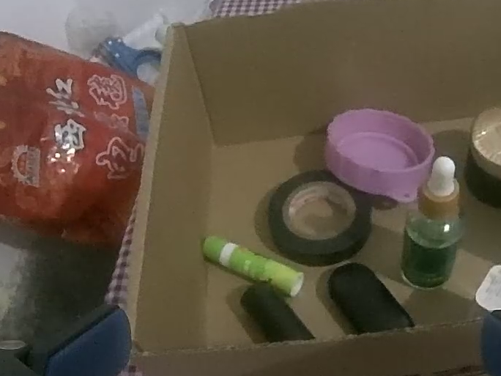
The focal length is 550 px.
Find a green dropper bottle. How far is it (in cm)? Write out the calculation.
Location: (432, 235)
Edge pixels: (409, 216), (462, 230)
Size in the image = sqrt((462 - 409)^2 + (230 - 216)^2) = 55 px
True size ≈ 3.0 cm
Depth = focal length * true size / size in the image = 550 * 3.0 / 55 = 30.0 cm
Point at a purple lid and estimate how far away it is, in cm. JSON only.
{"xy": [380, 153], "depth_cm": 37.6}
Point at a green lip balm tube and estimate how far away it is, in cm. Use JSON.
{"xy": [251, 263], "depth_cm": 32.5}
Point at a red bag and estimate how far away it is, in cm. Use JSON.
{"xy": [56, 140], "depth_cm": 70.6}
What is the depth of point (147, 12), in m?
1.09
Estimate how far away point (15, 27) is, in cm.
87.1
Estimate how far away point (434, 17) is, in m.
0.33
